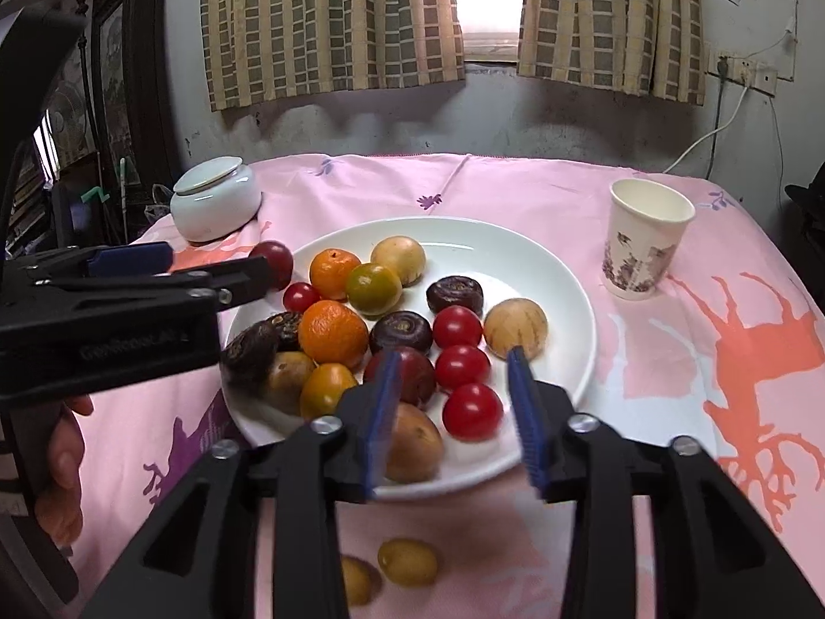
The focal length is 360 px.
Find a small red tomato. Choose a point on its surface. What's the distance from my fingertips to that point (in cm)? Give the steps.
Where the fingertips would meet: pixel (458, 365), depth: about 12.9 cm
Small red tomato: pixel (455, 327), depth: about 21.8 cm
Forward = object depth - fingertip depth = 21.8 - 12.9 = 8.9 cm
Right of the fingertips: about -0.1 cm
Down from the fingertips: about 0.0 cm
Total distance = sqrt(forward^2 + right^2 + down^2) = sqrt(8.9^2 + (-0.1)^2 + 0.0^2) = 8.9 cm
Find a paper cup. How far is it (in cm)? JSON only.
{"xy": [650, 217], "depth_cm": 21.6}
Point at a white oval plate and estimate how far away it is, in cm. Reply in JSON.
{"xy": [510, 264], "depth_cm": 29.2}
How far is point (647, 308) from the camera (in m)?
0.257
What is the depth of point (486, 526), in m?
0.142
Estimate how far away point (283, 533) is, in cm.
3.9
